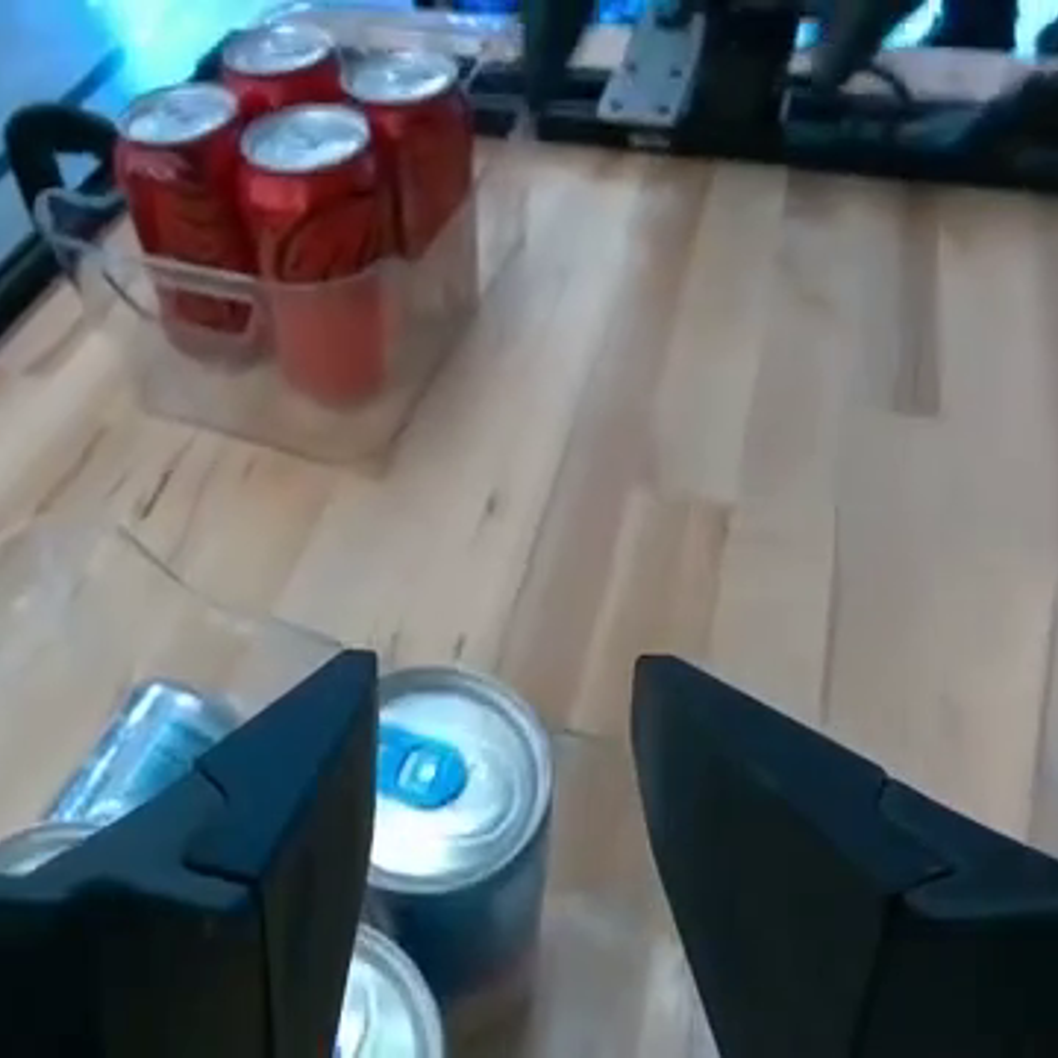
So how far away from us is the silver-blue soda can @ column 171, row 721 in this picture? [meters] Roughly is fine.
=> 0.31m
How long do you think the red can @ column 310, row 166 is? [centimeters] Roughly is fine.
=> 13cm
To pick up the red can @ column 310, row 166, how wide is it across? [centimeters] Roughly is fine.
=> 6cm
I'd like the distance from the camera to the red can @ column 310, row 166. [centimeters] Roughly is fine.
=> 39cm
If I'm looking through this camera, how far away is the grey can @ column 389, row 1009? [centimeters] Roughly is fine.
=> 17cm
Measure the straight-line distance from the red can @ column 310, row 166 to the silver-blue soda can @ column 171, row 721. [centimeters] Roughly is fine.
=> 23cm
